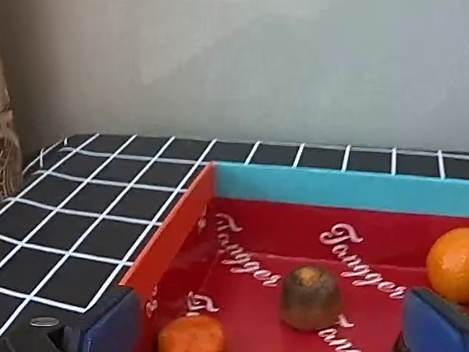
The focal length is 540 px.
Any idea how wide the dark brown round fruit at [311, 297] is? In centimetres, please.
2.9
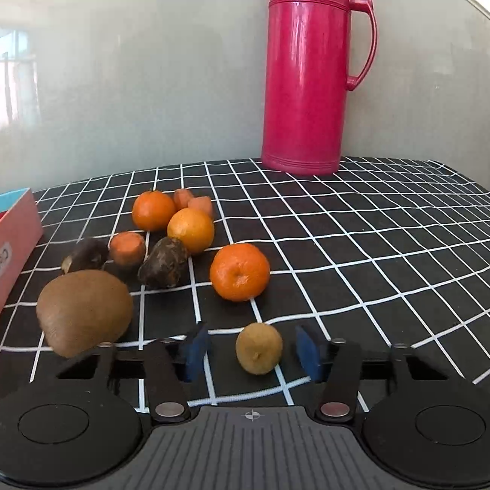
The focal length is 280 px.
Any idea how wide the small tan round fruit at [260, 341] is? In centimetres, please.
2.5
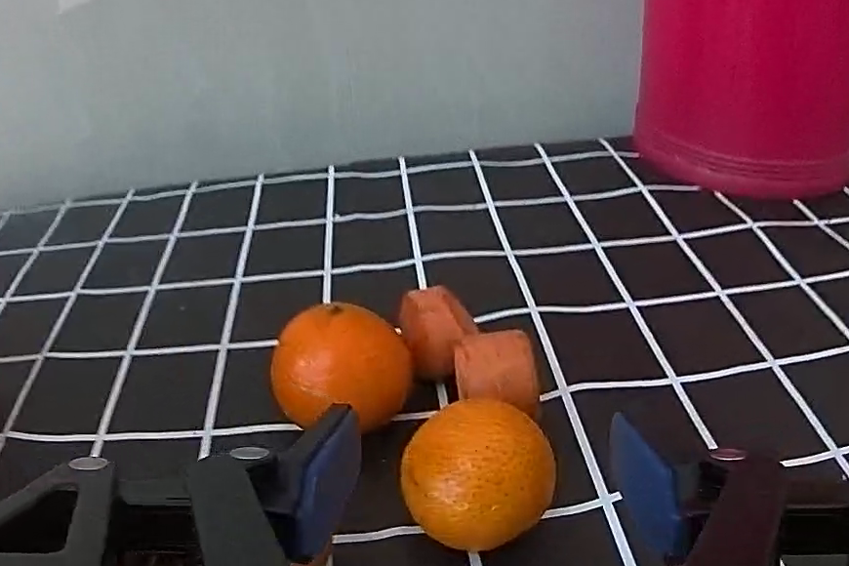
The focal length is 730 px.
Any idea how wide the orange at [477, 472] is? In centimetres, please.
3.9
